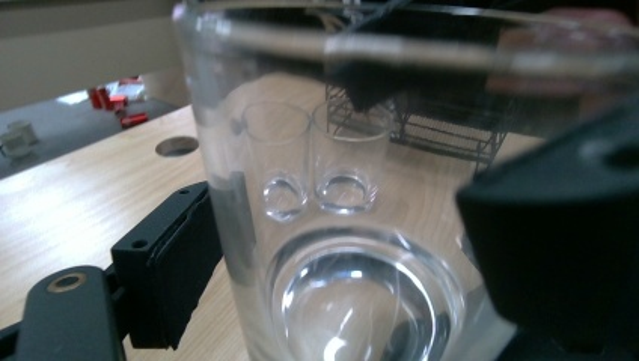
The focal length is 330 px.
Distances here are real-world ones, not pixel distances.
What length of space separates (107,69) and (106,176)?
4.549ft

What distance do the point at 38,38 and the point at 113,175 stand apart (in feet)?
4.205

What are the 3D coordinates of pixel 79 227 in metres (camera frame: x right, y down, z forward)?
(-0.200, 0.040, 0.271)

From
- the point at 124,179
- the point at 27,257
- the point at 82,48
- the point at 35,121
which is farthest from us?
the point at 35,121

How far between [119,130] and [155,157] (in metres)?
1.708

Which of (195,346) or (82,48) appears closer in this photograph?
(195,346)

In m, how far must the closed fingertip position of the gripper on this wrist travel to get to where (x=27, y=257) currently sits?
0.269

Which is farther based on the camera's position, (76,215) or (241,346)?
(76,215)

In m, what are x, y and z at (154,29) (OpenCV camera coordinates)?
(-0.773, -0.711, 1.528)

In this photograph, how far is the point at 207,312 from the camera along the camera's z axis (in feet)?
0.703

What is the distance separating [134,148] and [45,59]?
1.249 meters

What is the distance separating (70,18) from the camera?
124.1cm

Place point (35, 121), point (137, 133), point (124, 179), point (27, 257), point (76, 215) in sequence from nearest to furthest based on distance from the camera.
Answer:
1. point (27, 257)
2. point (76, 215)
3. point (124, 179)
4. point (137, 133)
5. point (35, 121)

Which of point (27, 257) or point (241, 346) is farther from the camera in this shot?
point (27, 257)

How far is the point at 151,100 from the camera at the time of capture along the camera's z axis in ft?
6.952

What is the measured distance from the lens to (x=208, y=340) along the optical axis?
198 mm

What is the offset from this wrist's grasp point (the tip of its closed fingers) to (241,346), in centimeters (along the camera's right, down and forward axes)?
(-5.6, 9.3, 8.2)

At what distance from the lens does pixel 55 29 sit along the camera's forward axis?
121.6 centimetres

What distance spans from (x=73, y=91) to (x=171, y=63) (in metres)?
0.477

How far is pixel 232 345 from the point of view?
19.7 cm

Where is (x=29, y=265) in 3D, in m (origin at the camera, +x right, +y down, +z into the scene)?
(-0.213, 0.063, 0.239)

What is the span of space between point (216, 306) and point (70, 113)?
2.255 meters

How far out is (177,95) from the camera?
6.589 feet

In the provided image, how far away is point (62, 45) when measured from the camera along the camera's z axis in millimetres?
1252

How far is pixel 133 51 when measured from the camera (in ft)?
4.880

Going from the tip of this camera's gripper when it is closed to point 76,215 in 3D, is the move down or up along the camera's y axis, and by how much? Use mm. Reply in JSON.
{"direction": "down", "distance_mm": 24}
